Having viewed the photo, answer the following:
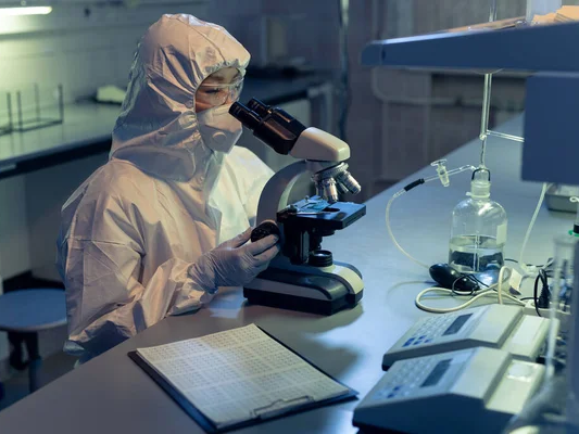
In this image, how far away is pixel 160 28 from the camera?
1.86 metres

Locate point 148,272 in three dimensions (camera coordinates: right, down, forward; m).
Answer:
(-0.32, 0.13, 1.76)

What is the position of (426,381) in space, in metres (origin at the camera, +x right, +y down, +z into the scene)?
(0.19, 0.23, 1.11)

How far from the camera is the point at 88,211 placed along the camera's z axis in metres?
1.73

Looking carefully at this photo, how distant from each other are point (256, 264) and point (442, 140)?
3531 mm

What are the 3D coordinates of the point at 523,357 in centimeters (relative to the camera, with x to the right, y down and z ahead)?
(37, 22, 123)

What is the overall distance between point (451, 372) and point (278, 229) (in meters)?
0.57

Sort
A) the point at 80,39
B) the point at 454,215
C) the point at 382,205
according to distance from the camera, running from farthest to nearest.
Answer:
the point at 80,39, the point at 382,205, the point at 454,215

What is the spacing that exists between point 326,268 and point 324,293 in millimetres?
79

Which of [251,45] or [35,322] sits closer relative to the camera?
[35,322]

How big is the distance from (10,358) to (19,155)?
34.3 inches

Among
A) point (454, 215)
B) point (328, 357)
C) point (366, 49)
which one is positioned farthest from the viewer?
point (454, 215)

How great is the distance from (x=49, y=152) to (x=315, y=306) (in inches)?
70.5

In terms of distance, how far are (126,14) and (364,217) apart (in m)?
2.48

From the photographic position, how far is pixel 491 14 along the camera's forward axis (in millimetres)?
1953

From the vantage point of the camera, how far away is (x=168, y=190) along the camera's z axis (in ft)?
6.13

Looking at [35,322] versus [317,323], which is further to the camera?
[35,322]

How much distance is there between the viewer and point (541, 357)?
127 cm

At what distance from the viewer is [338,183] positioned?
158cm

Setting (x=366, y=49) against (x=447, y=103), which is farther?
(x=447, y=103)

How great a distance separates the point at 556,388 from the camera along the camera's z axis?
3.04 ft

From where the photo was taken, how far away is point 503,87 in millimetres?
4568

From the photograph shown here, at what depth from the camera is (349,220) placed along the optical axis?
4.94ft
